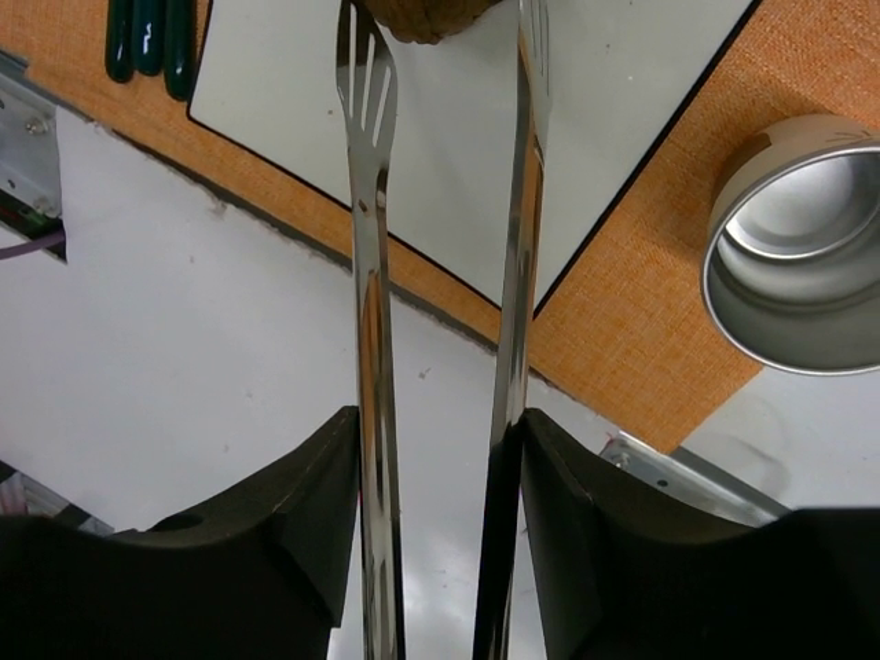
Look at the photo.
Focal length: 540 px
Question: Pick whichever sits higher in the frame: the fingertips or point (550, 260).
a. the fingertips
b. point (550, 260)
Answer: b.

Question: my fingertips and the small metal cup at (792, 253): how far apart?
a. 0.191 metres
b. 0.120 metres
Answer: a.

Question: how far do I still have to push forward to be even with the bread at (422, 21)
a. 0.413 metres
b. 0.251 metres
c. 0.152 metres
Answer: c.

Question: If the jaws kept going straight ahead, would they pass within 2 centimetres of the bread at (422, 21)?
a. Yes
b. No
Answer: b.

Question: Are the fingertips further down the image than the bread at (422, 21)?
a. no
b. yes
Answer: b.

